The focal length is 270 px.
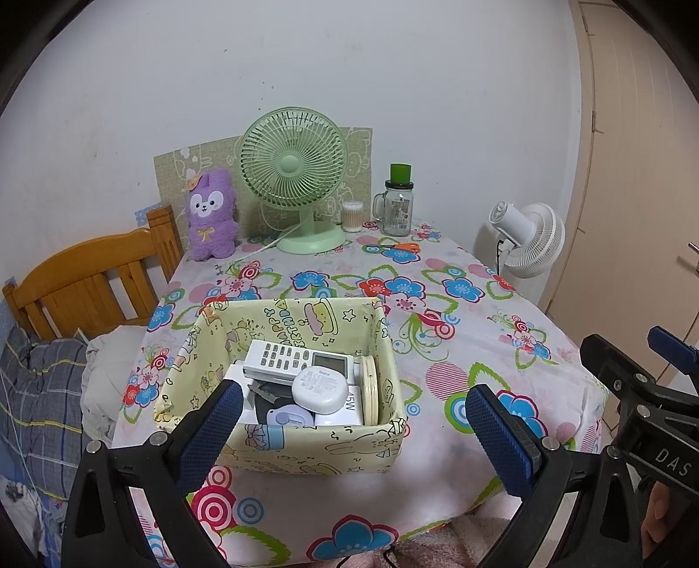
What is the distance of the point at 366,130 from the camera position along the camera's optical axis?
2.027 ft

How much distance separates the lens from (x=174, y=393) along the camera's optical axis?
0.184 m

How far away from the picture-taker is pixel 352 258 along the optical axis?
0.571m

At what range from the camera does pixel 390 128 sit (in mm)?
627

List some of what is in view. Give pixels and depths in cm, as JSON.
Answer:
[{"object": "floral tablecloth", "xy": [459, 350], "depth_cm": 35.0}, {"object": "cotton-swab tub", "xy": [352, 216], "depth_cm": 68.0}, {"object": "green desk fan", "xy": [297, 192], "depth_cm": 48.3}, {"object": "round white case", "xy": [321, 387], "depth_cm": 23.6}, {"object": "cream disc", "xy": [370, 389], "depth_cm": 21.3}, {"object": "small lavender gadget", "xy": [288, 415], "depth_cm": 23.2}]

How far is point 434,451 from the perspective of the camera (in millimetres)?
234

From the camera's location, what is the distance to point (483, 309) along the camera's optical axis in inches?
16.61

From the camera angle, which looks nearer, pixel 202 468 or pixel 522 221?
pixel 202 468

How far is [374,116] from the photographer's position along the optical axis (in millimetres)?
597

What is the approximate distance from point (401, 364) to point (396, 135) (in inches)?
25.19

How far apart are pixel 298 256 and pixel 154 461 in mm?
556

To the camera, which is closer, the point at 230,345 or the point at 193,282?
the point at 230,345

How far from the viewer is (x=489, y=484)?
0.195 m

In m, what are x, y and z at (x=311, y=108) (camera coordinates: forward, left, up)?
(0.543, 0.103, 0.502)

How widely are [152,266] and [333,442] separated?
30.00 inches

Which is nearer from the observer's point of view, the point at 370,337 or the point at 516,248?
the point at 370,337

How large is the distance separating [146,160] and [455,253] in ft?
2.741

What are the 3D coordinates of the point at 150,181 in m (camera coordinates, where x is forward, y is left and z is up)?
(0.508, 0.533, 0.328)
